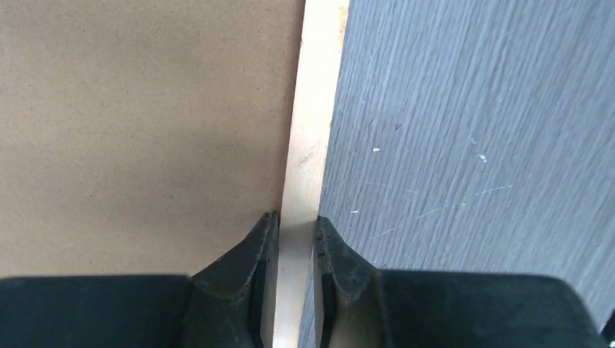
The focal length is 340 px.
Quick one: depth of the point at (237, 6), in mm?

The point at (237, 6) sits about 141 mm away.

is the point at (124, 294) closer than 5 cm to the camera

Yes

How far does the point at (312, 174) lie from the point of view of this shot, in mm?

150 mm from the camera.

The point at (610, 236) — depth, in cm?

Estimated at 19.3 cm.

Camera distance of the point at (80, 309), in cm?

Approximately 3.1 cm.

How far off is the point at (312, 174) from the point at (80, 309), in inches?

I'd say 4.8 in.

